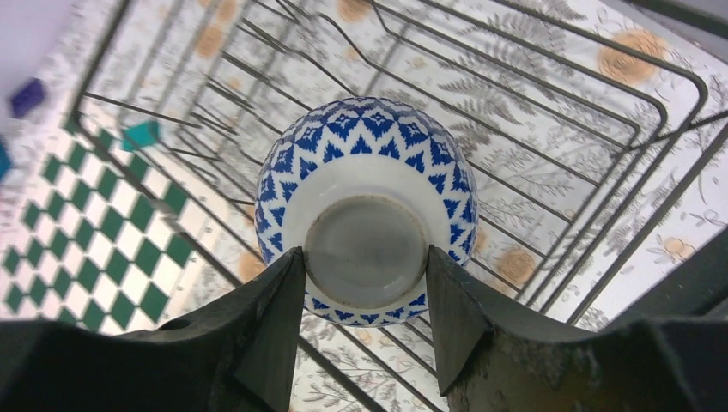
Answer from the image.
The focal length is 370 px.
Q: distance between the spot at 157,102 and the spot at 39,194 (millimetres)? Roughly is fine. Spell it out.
two hundred forty-three millimetres
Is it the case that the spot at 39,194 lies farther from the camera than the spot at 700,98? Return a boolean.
true
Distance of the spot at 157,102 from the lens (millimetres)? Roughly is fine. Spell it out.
four hundred forty-one millimetres
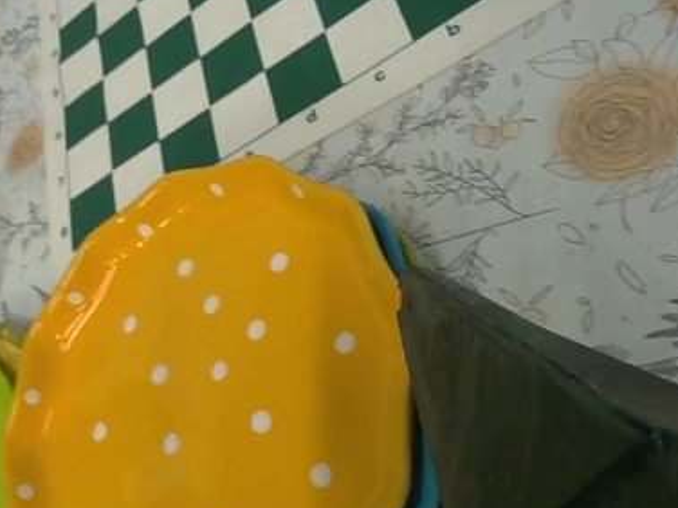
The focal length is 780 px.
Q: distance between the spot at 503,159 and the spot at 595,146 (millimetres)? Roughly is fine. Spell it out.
thirty-three millimetres
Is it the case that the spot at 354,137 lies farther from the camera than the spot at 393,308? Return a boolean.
true
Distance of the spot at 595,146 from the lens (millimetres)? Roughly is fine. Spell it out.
three hundred one millimetres
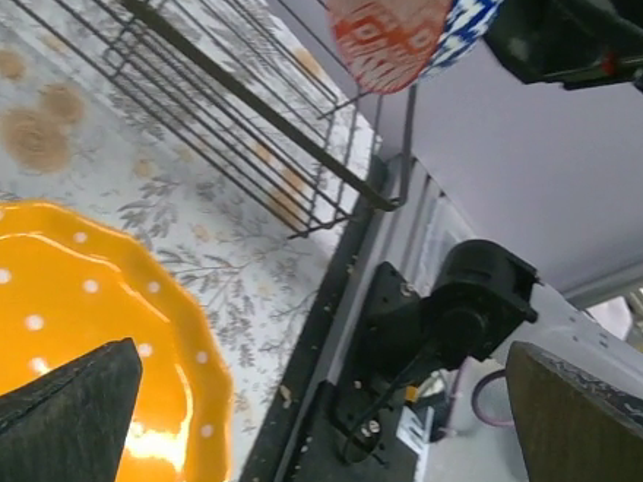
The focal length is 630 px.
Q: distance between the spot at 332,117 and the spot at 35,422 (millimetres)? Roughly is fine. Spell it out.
six hundred twenty-one millimetres
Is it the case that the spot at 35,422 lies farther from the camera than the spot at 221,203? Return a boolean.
false
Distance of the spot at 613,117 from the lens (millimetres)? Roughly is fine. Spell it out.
seven hundred seven millimetres
